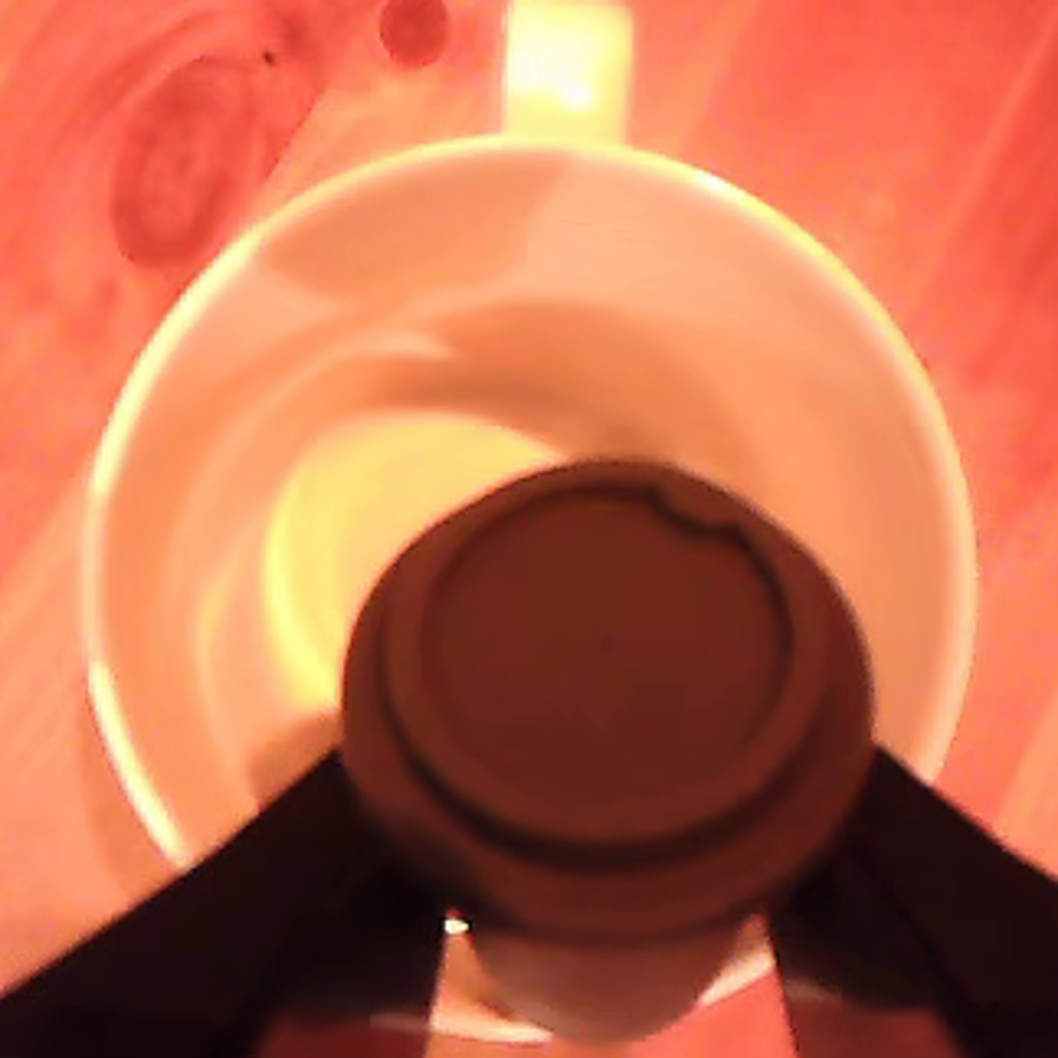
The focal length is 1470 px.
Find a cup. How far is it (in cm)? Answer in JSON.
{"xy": [466, 316], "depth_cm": 18.2}
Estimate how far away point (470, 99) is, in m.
0.23
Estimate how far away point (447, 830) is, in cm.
9.7
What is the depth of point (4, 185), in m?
0.21
